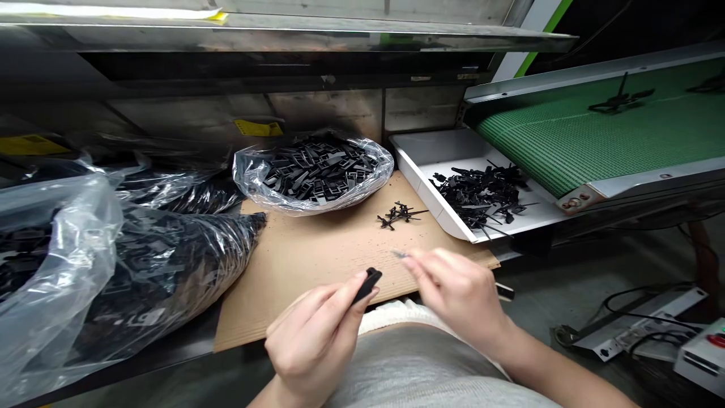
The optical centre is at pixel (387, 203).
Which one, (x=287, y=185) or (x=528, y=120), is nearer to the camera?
(x=287, y=185)

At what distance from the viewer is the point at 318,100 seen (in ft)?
1.381

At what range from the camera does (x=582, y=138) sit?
365 millimetres

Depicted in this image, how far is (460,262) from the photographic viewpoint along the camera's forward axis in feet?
0.538

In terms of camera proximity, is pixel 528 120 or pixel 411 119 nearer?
pixel 528 120

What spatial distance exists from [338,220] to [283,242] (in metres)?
0.138

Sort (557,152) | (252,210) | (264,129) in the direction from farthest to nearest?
(252,210), (264,129), (557,152)

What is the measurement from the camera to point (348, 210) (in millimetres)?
484

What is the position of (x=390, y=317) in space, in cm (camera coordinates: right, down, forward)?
(0.5, 24.4, 29.0)

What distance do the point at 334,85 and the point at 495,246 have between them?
61.1cm

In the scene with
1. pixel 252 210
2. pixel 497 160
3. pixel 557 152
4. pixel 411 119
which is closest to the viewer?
pixel 557 152

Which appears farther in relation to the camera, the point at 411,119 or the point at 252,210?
the point at 411,119

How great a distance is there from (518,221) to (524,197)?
0.181 meters

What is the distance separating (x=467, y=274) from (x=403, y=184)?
442mm

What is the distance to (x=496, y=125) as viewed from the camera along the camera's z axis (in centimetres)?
44.1

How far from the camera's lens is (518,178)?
55.8cm

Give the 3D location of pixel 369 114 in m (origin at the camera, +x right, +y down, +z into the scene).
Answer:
(-0.050, -0.319, 0.484)

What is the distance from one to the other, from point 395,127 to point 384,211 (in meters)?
0.344

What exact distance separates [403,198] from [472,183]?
0.618 ft

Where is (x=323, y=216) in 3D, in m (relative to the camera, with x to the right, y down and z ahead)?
(-0.167, 0.045, 0.470)

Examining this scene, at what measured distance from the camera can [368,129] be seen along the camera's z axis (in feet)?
1.743

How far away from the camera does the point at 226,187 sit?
468mm

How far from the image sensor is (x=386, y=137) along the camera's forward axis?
565 millimetres
